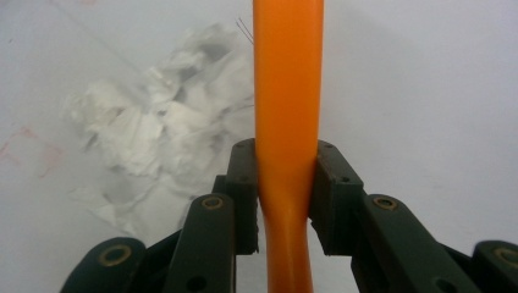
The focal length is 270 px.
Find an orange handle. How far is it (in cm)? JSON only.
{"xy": [286, 18], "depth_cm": 7.9}
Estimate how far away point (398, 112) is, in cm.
20.2
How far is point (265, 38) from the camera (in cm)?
8.1
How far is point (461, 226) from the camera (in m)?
0.181
